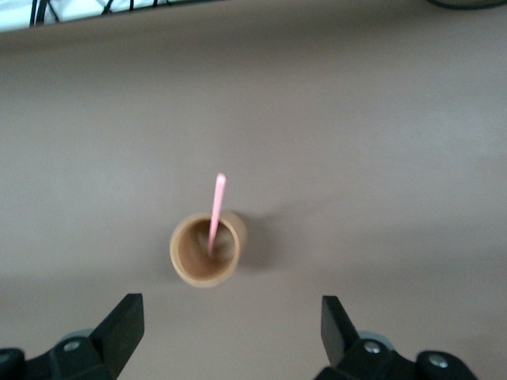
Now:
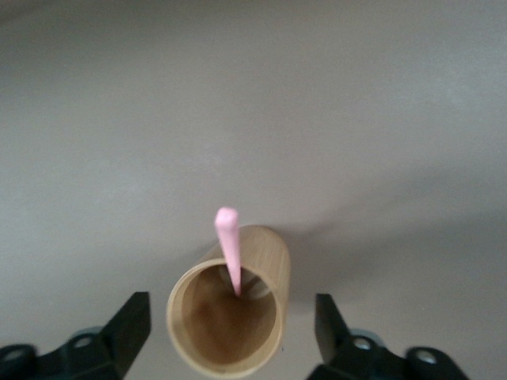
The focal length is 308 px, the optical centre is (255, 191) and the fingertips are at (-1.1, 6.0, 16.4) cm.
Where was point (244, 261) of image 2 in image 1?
[221, 216]
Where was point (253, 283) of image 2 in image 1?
[220, 248]
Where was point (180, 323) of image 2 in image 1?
[176, 251]
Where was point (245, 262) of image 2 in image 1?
[222, 217]
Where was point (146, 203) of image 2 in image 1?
[152, 186]
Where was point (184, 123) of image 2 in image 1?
[189, 134]
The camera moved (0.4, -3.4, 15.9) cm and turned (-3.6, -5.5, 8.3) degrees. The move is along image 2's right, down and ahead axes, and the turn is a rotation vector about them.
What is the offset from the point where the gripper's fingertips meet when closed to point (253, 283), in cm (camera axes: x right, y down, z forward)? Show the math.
In image 1: (220, 248)
Lens distortion: small
With the camera's turn undone = (220, 248) rotated by (3.6, 5.5, -8.3) degrees = (257, 230)
Disparity in y = 230 - 283 = -53 px
Pixels from centre = 230 - 191 = 39 px
Depth = (focal length · move down - pixels from centre · move ahead) / disparity = (308 · (-3.4) - 39 · 15.9) / (-53) = (-1047.2 - 620.1) / (-53) = -1667.3 / (-53) = 31.5 cm
Right of the camera = (x - centre x) · depth / focal length = (253 - 255) · 31.5 / 308 = -0.2 cm
Down from the camera = (y - centre y) · depth / focal length = (283 - 191) · 31.5 / 308 = 9.4 cm
From the fingertips = (right, down, depth) - fingertips = (-0.2, 9.4, 31.5) - (-1.1, 6.0, 16.4) = (0.9, 3.4, 15.1) cm
Would closing now pinch that exact spot? no
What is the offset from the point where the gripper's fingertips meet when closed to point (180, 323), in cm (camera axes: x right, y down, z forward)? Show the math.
In image 1: (176, 251)
Lens distortion: small
With the camera's turn undone = (176, 251) rotated by (3.6, 5.5, -8.3) degrees = (215, 239)
Disparity in y = 239 - 323 = -84 px
Pixels from centre = 239 - 191 = 48 px
Depth = (focal length · move down - pixels from centre · move ahead) / disparity = (308 · (-3.4) - 48 · 15.9) / (-84) = (-1047.2 - 763.2) / (-84) = -1810.4 / (-84) = 21.6 cm
Right of the camera = (x - centre x) · depth / focal length = (180 - 255) · 21.6 / 308 = -5.3 cm
Down from the camera = (y - centre y) · depth / focal length = (323 - 191) · 21.6 / 308 = 9.3 cm
From the fingertips = (right, down, depth) - fingertips = (-5.3, 9.3, 21.6) - (-1.1, 6.0, 16.4) = (-4.2, 3.3, 5.2) cm
Would closing now pinch that exact spot? no
